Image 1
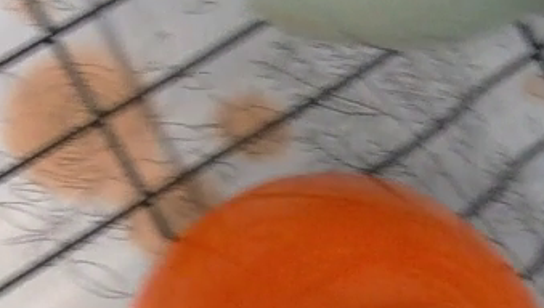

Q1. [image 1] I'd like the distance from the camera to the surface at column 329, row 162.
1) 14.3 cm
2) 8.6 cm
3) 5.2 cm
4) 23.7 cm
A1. 4

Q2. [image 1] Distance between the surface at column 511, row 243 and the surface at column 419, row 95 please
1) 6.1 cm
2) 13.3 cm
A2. 1

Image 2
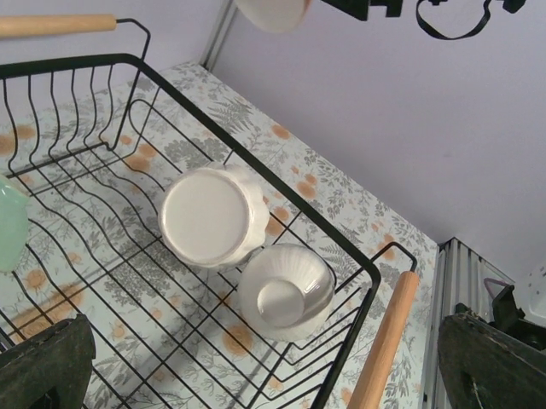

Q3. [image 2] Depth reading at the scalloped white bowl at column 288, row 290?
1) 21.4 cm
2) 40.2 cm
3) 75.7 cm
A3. 2

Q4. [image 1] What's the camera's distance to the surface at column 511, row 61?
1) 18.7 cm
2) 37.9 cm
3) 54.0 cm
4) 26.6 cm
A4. 4

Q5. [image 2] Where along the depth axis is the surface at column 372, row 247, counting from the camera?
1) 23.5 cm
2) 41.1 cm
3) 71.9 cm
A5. 3

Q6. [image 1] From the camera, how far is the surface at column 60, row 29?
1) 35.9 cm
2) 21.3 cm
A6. 2

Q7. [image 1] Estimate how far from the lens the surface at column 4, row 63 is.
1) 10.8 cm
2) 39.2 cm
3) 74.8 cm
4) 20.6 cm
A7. 4

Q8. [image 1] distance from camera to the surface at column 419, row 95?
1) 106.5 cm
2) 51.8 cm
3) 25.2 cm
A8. 3

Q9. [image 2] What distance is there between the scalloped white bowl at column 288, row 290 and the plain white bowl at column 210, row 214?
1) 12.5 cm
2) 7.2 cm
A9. 1

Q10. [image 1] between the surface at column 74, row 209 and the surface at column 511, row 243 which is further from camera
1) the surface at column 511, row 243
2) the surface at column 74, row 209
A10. 1

